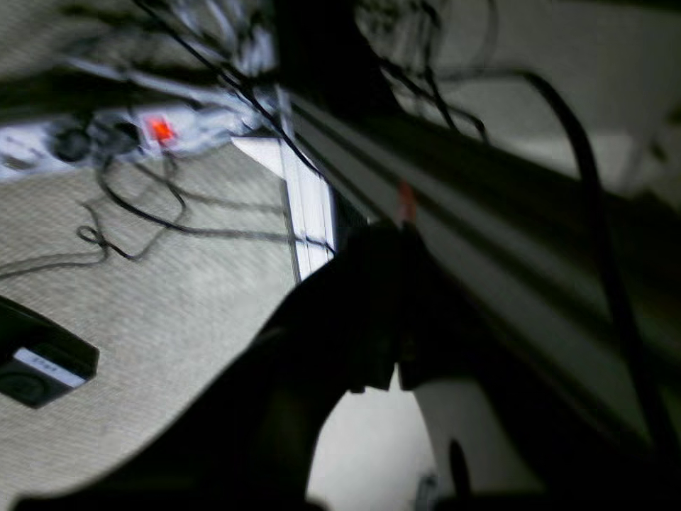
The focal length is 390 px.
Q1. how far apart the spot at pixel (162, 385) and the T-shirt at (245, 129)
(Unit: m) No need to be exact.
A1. I don't see any T-shirt in this image.

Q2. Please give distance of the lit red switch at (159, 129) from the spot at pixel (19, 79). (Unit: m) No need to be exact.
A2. ~0.13 metres

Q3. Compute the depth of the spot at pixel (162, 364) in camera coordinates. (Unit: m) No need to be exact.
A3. ~0.60 metres

